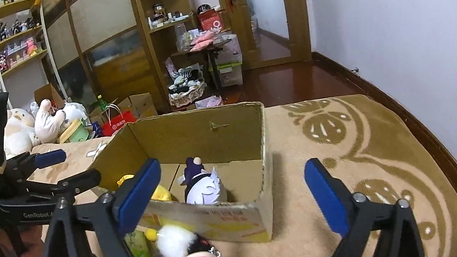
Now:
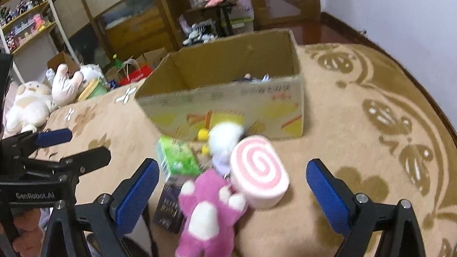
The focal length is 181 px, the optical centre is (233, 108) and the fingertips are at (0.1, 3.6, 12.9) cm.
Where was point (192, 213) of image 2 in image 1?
out of view
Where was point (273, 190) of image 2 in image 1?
out of view
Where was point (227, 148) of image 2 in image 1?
[174, 256]
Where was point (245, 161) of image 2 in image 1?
out of view
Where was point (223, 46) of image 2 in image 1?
[185, 119]
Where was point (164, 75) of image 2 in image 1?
[120, 150]
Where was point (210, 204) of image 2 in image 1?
out of view
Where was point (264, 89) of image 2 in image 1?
[212, 212]
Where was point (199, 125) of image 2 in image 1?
[149, 220]
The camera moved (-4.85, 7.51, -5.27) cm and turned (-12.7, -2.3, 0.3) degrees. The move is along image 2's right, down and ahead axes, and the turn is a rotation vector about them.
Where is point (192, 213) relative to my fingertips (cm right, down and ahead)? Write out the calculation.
In image 1: out of view, so can't triangulate
Estimated depth ≈ 17.1 cm
Right of the camera ≈ -4.5 cm
Down from the camera ≈ 11.5 cm
Offset = (right, down, depth) - fingertips = (-4.5, 11.5, 17.1) - (0.1, 3.6, 12.9) = (-4.6, 7.9, 4.2) cm
If I closed now, would that point be between the fingertips? no
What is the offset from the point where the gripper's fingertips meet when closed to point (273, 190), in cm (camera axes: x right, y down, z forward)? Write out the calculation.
In image 1: out of view, so can't triangulate
Estimated depth ≈ 16.4 cm
Right of the camera ≈ 4.0 cm
Down from the camera ≈ 8.1 cm
Offset = (right, down, depth) - fingertips = (4.0, 8.1, 16.4) - (0.1, 3.6, 12.9) = (3.9, 4.5, 3.5) cm
If I closed now, would that point be between the fingertips? no
